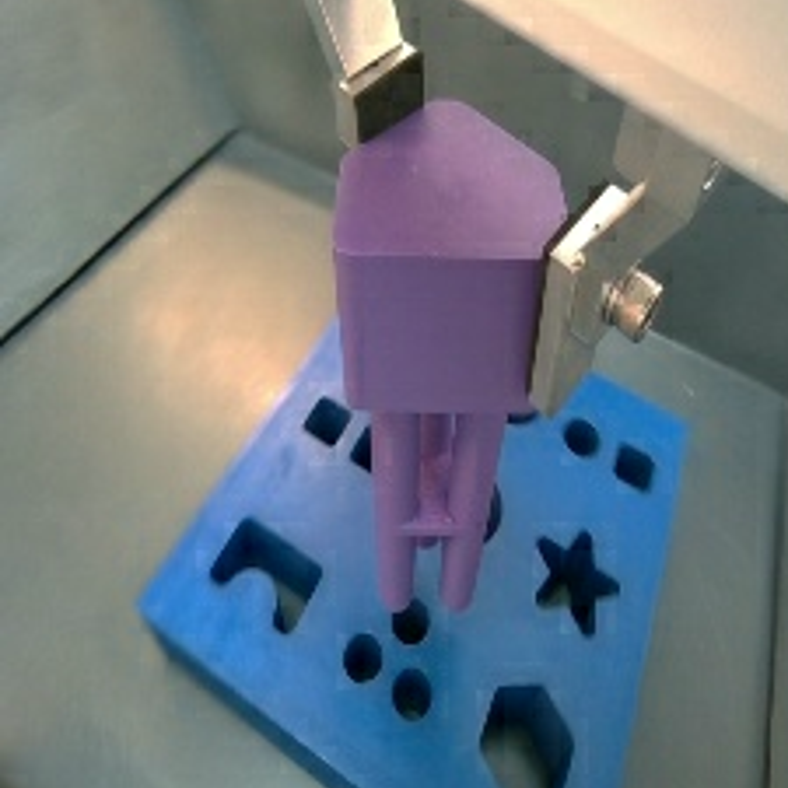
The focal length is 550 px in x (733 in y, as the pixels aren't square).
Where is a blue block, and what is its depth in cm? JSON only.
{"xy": [502, 726], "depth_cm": 28.8}
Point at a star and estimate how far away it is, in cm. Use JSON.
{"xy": [576, 572], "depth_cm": 31.1}
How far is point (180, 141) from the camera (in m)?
0.507
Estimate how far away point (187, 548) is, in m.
0.275
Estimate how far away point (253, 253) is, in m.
0.463
